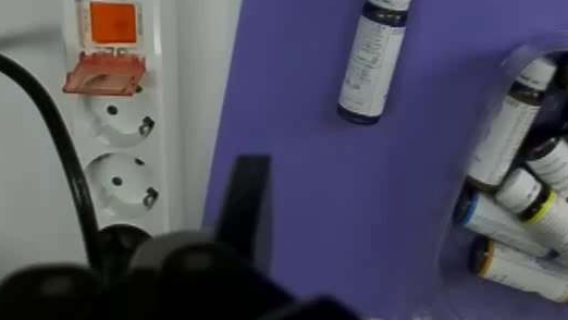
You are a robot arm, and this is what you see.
<question>Find the distance between the loose bottle at (374, 56) and the point at (319, 56). (in m) A rough figure will do. Not visible? Then just say not visible.</question>
<answer>0.04</answer>
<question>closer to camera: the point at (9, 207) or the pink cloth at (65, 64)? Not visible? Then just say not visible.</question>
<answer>not visible</answer>
<question>So how far is the point at (334, 38) from the purple sheet at (316, 225)? (in m) A rough figure will do. Not visible? Then just say not visible.</question>
<answer>0.12</answer>
